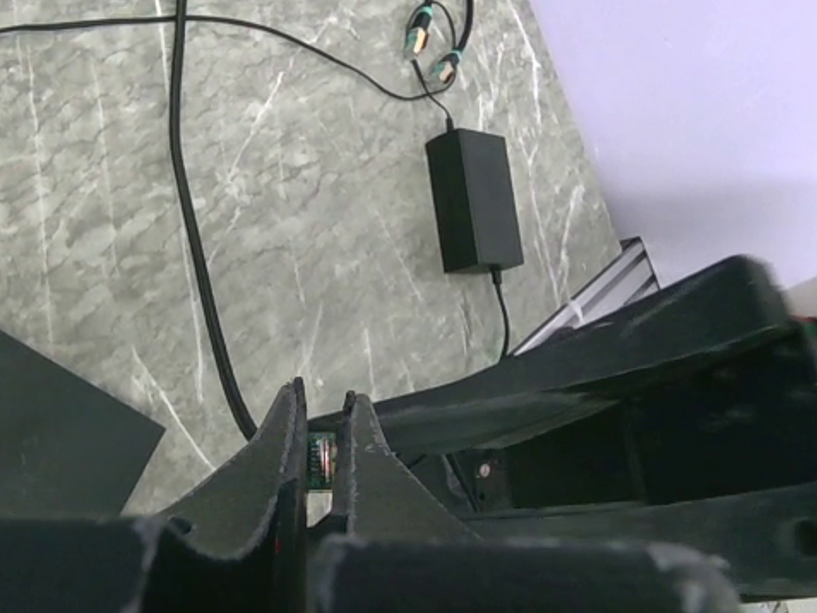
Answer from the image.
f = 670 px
Operator: Seen from the wrist camera, if the gripper carried a box over to the power adapter seen at (468, 160), which way would the gripper move, right or left?
Robot: right
Operator: So that the arms' paths don't cross, which object should the right-hand arm in the image handle, the power adapter seen at (468, 160) or the plain black slab seen at (7, 434)?
Robot: the power adapter
Operator: If the camera focused exactly on the plain black slab seen at (7, 434), would the power adapter seen at (468, 160) be blurred because it lies behind the focus or in front of the focus?
Robot: behind the focus
